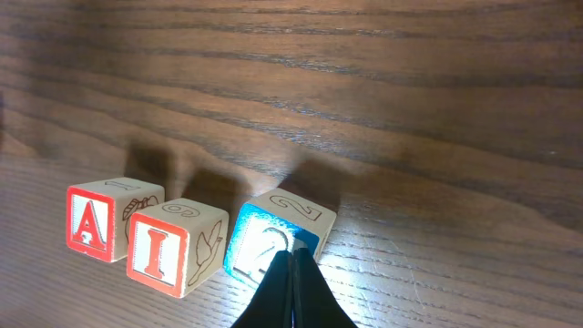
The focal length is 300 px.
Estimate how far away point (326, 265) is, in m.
0.13
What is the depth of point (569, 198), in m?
0.10
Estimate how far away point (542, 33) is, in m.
0.10
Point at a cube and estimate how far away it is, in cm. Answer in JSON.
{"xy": [104, 201], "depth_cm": 12.7}
